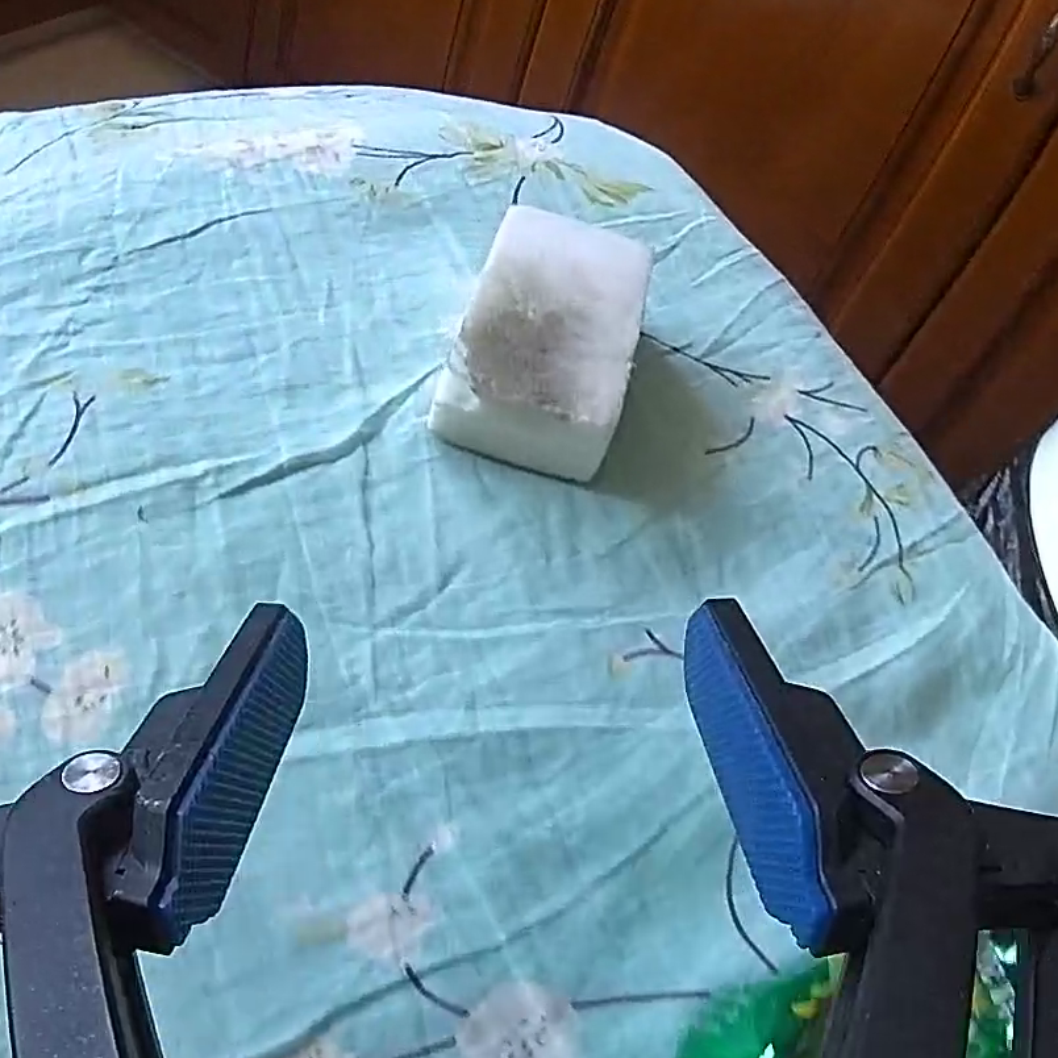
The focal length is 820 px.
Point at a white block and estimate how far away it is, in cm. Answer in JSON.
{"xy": [544, 349], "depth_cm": 21.4}
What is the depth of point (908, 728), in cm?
19.2
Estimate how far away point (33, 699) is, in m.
0.149
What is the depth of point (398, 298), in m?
0.256
